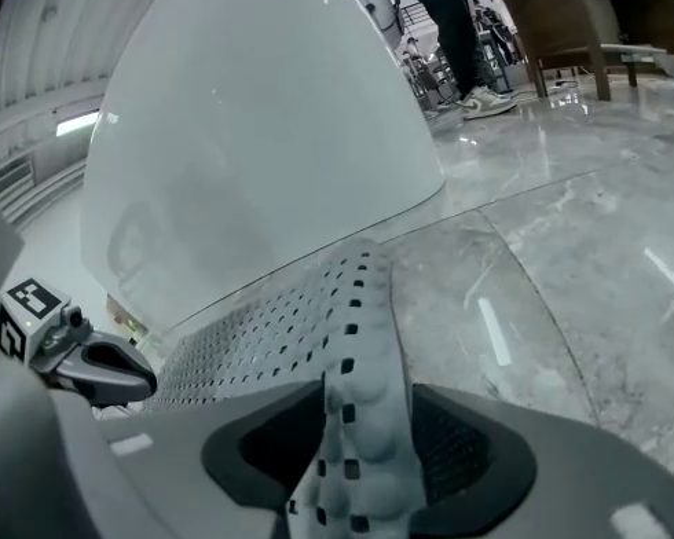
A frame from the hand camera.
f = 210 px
foreground pick, the spot at column 468, row 333 vs the spot at column 266, row 200: spot at column 468, row 333
the spot at column 230, row 362 range from camera (centimetres): 22.4
range the spot at column 468, row 333 to the spot at column 524, row 201 (centimetres): 18.5
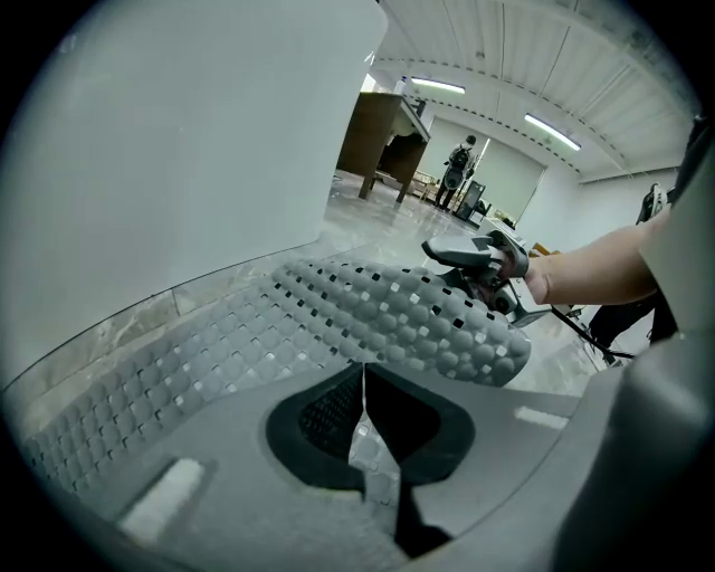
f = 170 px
foreground pick, the spot at column 349, row 133 vs the spot at column 337, row 258: spot at column 337, row 258
the spot at column 439, row 402 range from camera (centimetres): 6.2
range the spot at column 215, row 229 to the spot at column 206, row 298 (centimetres): 10.8
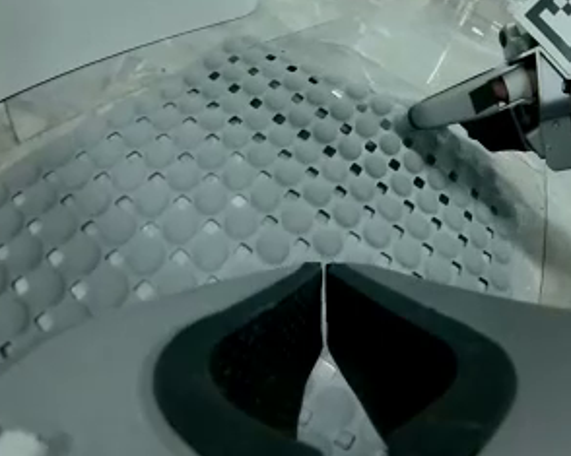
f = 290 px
foreground pick, the spot at column 346, row 107 vs the mat located at column 177, row 196: mat located at column 177, row 196
the spot at column 86, row 127 range from camera (centimetres): 21.4
range the spot at column 129, row 274 to the mat located at column 177, row 196 (centimetres): 6.1
